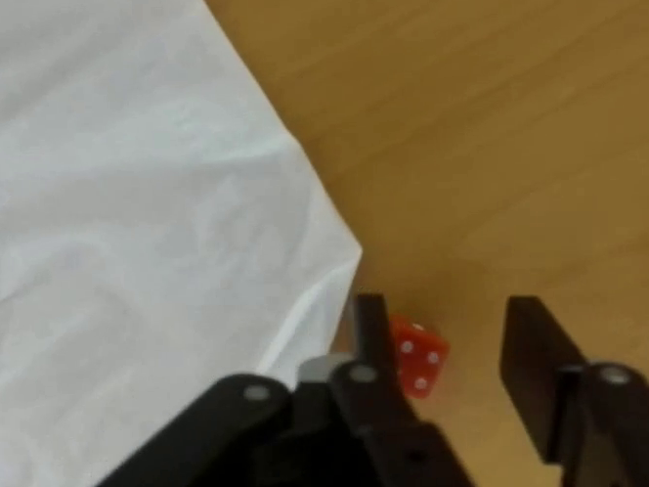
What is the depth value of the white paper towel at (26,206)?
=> 17.9 centimeters
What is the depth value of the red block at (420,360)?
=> 18.1 centimeters
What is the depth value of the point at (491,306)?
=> 19.2 centimeters
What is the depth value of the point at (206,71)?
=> 17.8 centimeters
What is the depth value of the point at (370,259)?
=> 19.0 centimeters
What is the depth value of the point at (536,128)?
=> 18.7 centimeters
